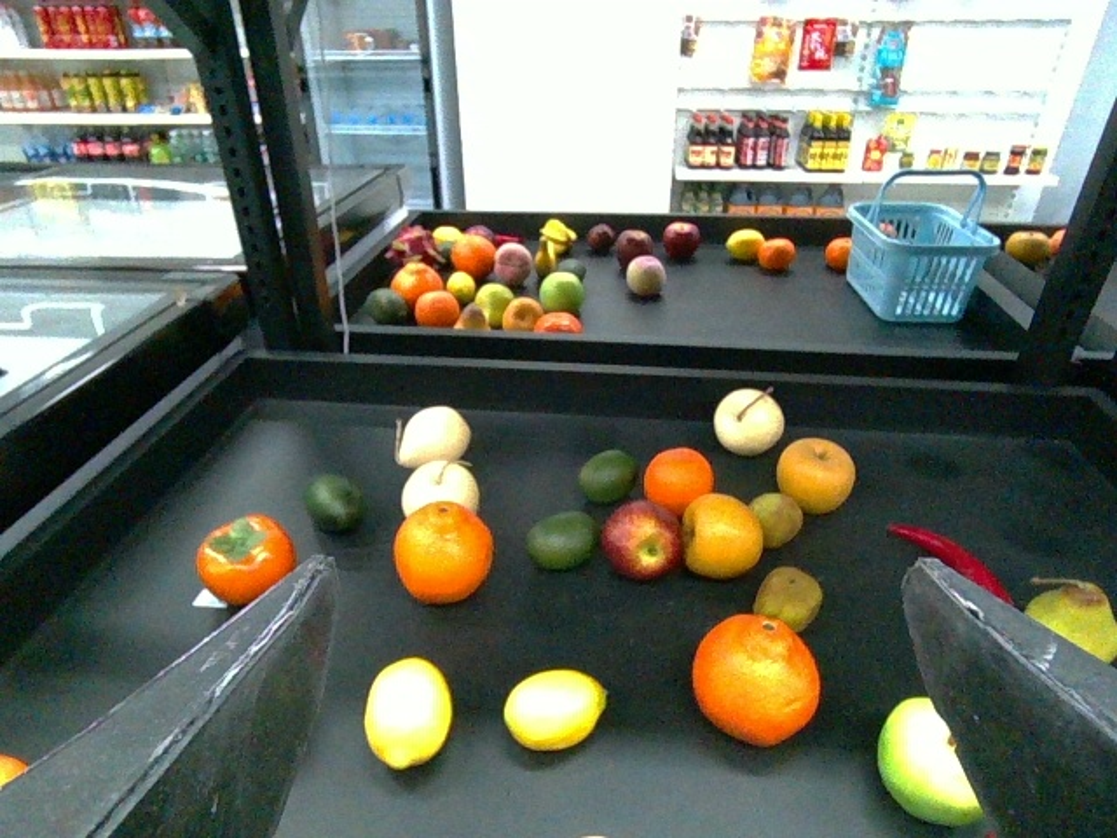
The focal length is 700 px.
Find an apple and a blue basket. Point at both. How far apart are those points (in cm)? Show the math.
Apple: at (641, 540), depth ≈ 70.2 cm
Blue basket: at (920, 261), depth ≈ 122.8 cm
Gap across the image ≈ 69.4 cm
Depth gap = 122.8 - 70.2 = 52.6 cm
Straight-line distance = √(gap across the image² + depth gap²) = √(69.4² + 52.6²) = 87.1 cm
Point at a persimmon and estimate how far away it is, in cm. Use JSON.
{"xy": [241, 556], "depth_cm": 67.0}
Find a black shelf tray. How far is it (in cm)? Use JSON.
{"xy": [159, 596], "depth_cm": 71.0}
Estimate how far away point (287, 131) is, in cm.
91.3
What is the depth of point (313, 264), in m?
1.018
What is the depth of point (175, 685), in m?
0.073
